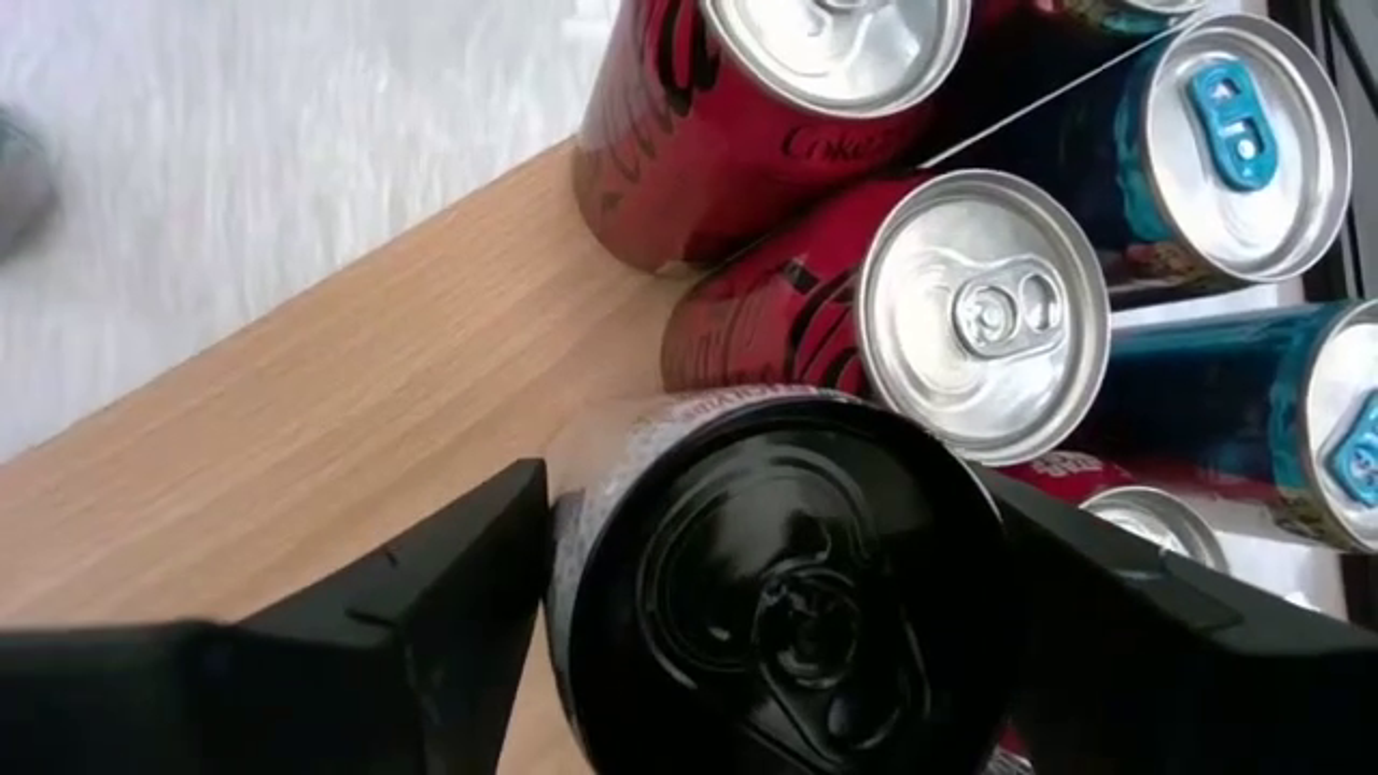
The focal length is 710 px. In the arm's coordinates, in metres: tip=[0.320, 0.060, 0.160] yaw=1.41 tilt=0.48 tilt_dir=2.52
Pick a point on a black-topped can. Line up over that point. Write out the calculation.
Black-topped can: pixel (786, 569)
Going straight down, the gripper lands at: (754, 504)
Offset right in the image ≈ -0.005 m (measured in the arm's xy plane; from this camera angle, the point appears right of the landing spot)
Offset up in the image ≈ -0.005 m
Image right, in the arm's axes = (cos(yaw), sin(yaw)) = (cos(1.41), sin(1.41)) = (0.160, 0.987)
Image up, in the arm's axes = (-sin(yaw), cos(yaw)) = (-0.987, 0.160)
Move = offset right × image right + offset up × image up = -0.005 × (0.160, 0.987) + (-0.005) × (-0.987, 0.160) = (0.004, -0.006) m
Goal = tip + move = (0.320, 0.060) + (0.004, -0.006) = (0.324, 0.054) m
Length of the move = √(0.004² + (-0.006)²) = 0.007 m
Lined up before the move (within 0.02 m)? 0.007 < 0.02, so yes
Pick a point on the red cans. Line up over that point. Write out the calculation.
Red cans: pixel (980, 313)
Going straight down, the gripper lands at: (754, 504)
Offset right in the image ≈ 0.044 m
Offset up in the image ≈ 0.033 m
Image right, in the arm's axes = (cos(yaw), sin(yaw)) = (cos(1.41), sin(1.41)) = (0.160, 0.987)
Image up, in the arm's axes = (-sin(yaw), cos(yaw)) = (-0.987, 0.160)
Move = offset right × image right + offset up × image up = 0.044 × (0.160, 0.987) + 0.033 × (-0.987, 0.160) = (-0.026, 0.049) m
Goal = tip + move = (0.320, 0.060) + (-0.026, 0.049) = (0.294, 0.109) m
Length of the move = √((-0.026)² + 0.049²) = 0.055 m
Lined up before the move (within 0.02 m)? 0.055 ≥ 0.02, so no
